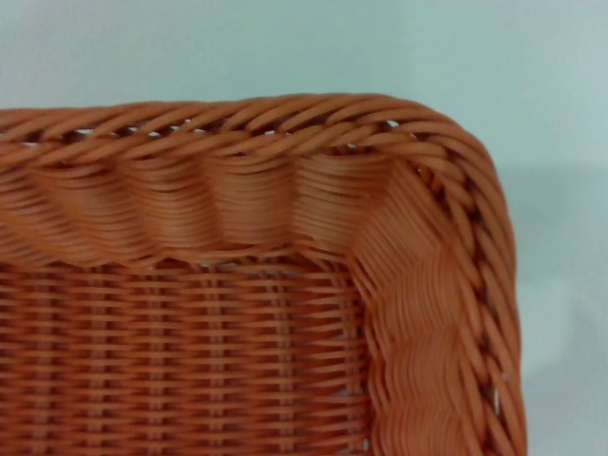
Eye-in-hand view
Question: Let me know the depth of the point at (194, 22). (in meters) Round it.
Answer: 0.29 meters

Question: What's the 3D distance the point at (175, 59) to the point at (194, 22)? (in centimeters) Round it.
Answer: 2 centimeters

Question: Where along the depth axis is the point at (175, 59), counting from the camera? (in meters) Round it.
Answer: 0.28 meters

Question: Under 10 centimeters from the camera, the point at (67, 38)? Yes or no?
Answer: no

